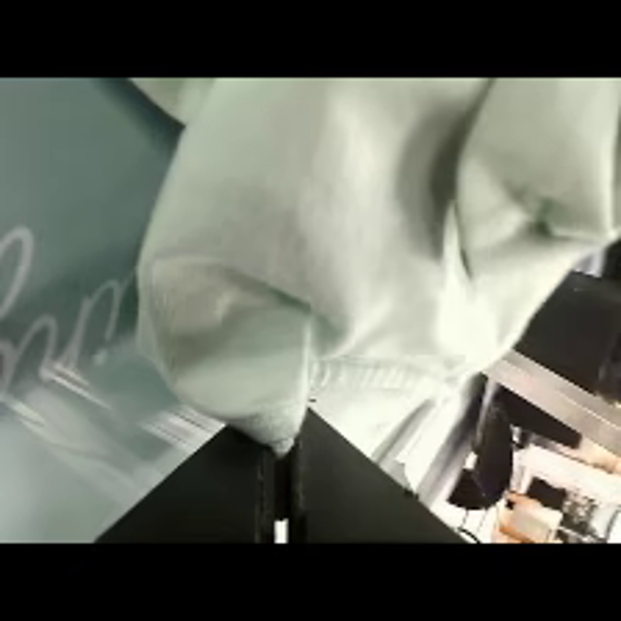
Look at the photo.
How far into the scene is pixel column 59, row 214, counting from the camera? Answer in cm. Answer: 13.3 centimetres.
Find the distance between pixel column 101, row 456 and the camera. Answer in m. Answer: 0.170 metres.
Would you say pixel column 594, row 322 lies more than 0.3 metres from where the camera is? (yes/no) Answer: Yes.
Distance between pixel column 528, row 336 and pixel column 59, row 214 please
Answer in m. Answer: 0.418 metres.
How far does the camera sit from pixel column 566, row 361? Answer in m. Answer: 0.465 metres.
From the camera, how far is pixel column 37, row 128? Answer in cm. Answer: 12.3 centimetres.
